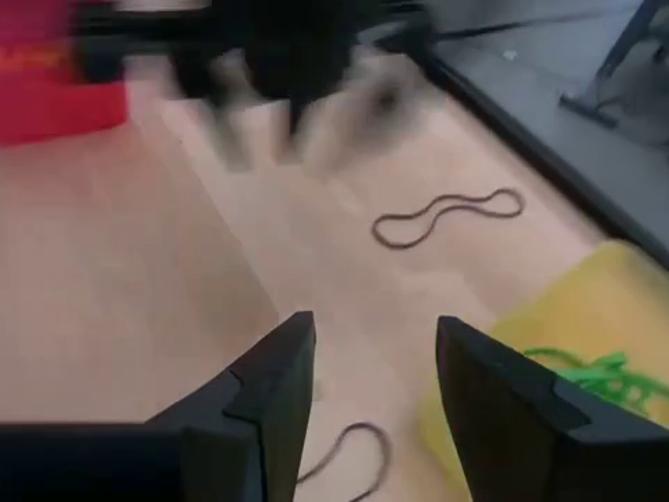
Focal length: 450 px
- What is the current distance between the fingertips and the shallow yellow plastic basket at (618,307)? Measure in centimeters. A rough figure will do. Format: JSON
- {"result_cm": 32}
